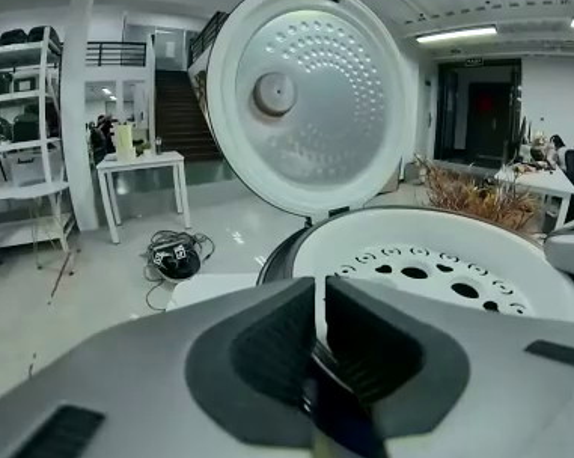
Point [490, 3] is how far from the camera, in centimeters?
Approx. 125.3 centimeters
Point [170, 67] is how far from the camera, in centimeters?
Approx. 556.5 centimeters
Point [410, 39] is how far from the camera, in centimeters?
Approx. 267.9 centimeters
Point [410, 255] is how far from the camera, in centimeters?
Approx. 18.1 centimeters
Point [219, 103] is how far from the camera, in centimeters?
Approx. 16.9 centimeters
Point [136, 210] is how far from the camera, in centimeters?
Approx. 257.9 centimeters
